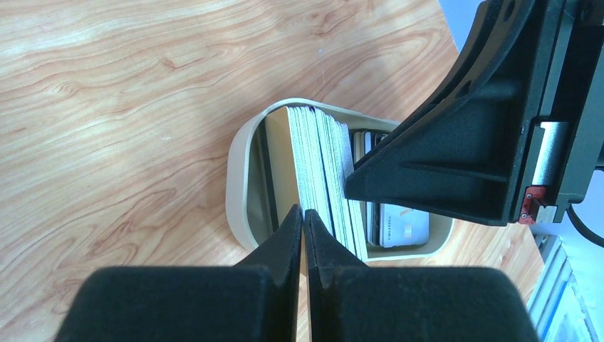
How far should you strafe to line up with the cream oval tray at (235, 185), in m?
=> 0.042 meters left
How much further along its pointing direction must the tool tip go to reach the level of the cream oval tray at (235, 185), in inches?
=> approx. 1.1 inches
